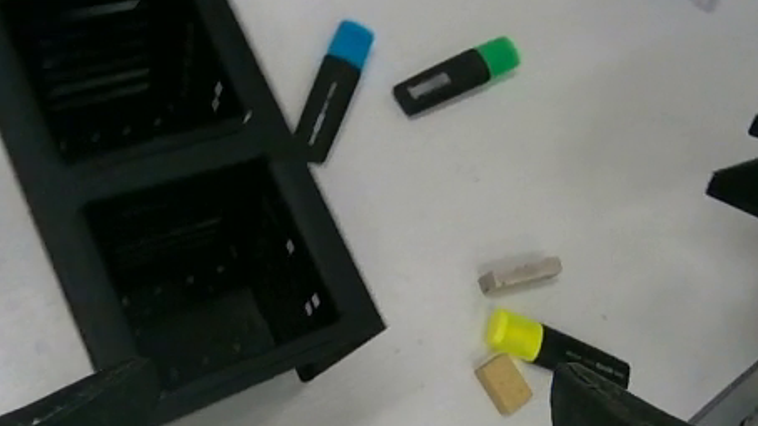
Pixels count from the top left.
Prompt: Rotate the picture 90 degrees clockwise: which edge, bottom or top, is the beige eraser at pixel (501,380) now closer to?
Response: bottom

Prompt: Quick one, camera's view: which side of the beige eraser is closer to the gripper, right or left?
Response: left

